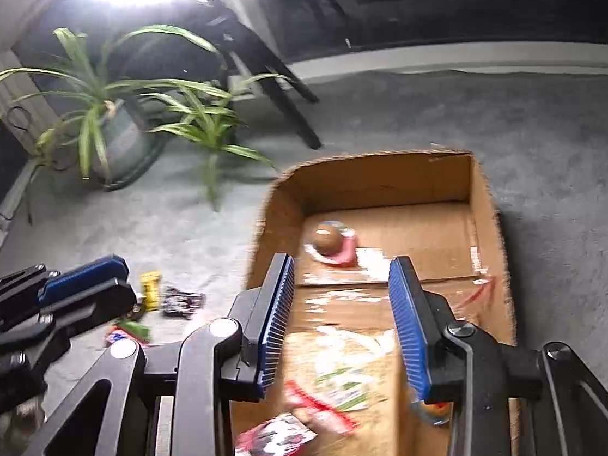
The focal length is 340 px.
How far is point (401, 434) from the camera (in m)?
0.160
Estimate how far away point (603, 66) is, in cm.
35.9
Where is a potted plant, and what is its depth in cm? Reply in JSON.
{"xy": [107, 131], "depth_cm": 39.4}
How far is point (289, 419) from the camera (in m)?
0.153
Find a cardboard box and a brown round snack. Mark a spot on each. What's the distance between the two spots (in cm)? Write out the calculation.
Cardboard box: pixel (425, 207), depth: about 29.6 cm
Brown round snack: pixel (328, 237), depth: about 28.2 cm
Offset across the image: about 9.0 cm
Depth offset = 29.6 - 28.2 = 1.4 cm
Straight-line distance = sqrt(offset across the image^2 + depth offset^2) = sqrt(9.0^2 + 1.4^2) = 9.1 cm
